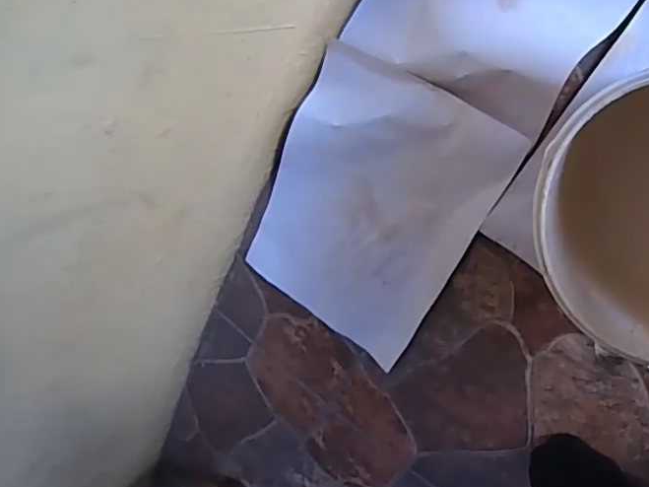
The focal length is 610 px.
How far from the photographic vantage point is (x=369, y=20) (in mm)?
534

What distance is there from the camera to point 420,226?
0.579 metres

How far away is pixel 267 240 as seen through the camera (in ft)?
2.234

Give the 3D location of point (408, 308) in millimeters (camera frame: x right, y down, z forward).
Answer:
(84, 66, 612)

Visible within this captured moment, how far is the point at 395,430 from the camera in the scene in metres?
0.682

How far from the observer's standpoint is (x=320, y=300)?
2.192 feet

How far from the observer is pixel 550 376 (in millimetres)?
555

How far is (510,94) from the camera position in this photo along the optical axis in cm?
46.8

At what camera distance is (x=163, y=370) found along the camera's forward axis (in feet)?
2.530

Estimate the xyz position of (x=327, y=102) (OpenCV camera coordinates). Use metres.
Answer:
(0.000, -0.134, 0.573)

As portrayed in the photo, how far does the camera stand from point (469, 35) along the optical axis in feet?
1.580

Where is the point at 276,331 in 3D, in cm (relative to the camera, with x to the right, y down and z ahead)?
(-6.0, 10.5, 72.7)

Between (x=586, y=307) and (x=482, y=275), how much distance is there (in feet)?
0.693
